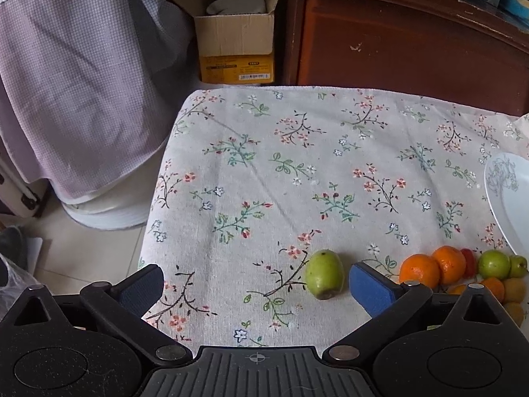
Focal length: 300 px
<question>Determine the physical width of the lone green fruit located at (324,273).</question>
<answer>To grasp the lone green fruit located at (324,273), the gripper must open about 2.9 centimetres.</answer>
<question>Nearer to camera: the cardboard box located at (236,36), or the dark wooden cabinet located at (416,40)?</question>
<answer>Out of the cardboard box located at (236,36) and the dark wooden cabinet located at (416,40), closest to the camera is the dark wooden cabinet.</answer>
